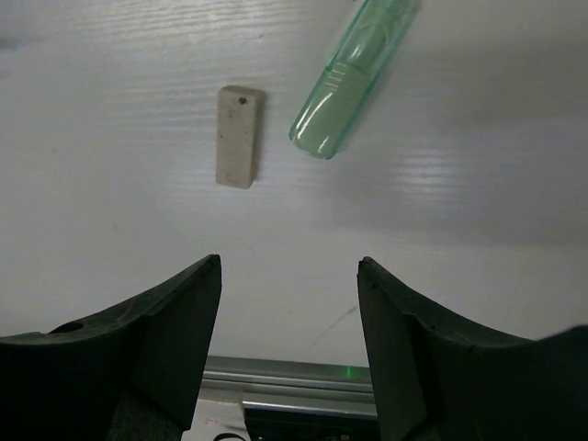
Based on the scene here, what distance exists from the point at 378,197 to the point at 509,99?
81mm

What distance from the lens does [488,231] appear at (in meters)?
0.210

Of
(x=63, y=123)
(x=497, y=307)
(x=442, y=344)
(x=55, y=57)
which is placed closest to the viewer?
(x=442, y=344)

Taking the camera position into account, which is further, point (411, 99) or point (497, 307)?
point (497, 307)

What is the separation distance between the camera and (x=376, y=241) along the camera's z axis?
0.227 metres

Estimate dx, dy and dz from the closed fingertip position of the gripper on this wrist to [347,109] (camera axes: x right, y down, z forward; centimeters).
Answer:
(2.8, -7.1, 2.5)

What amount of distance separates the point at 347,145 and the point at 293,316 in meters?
0.143

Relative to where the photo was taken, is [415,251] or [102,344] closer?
[102,344]

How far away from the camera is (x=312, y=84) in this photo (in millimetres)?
182

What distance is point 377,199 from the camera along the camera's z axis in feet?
0.693

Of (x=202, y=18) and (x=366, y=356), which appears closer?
(x=202, y=18)

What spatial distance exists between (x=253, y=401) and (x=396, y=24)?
1.110 feet

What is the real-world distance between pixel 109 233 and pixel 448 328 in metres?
0.252

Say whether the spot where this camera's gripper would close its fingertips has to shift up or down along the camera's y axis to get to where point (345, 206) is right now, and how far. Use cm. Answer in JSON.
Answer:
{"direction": "up", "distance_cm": 2.6}

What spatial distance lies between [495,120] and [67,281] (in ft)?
1.092

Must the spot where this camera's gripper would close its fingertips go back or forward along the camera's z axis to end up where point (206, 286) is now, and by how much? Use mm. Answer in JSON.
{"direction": "back", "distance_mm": 22}

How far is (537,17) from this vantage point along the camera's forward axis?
15.3 centimetres

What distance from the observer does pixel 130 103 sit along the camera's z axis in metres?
0.204

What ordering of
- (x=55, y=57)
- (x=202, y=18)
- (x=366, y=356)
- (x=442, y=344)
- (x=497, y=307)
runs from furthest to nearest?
(x=366, y=356) → (x=497, y=307) → (x=55, y=57) → (x=202, y=18) → (x=442, y=344)

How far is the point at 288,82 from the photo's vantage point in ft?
0.602

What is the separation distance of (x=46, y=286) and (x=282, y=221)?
22.9 centimetres

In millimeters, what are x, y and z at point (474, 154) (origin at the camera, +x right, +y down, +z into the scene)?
(90, -33, 188)

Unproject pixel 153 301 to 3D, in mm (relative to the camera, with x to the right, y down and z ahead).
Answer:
(-39, 22, 94)

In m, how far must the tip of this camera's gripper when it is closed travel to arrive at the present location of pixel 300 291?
0.117

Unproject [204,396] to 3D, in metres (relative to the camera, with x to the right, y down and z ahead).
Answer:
(-0.097, 0.178, 0.356)

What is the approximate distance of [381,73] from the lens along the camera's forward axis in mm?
172

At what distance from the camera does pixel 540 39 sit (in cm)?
15.6
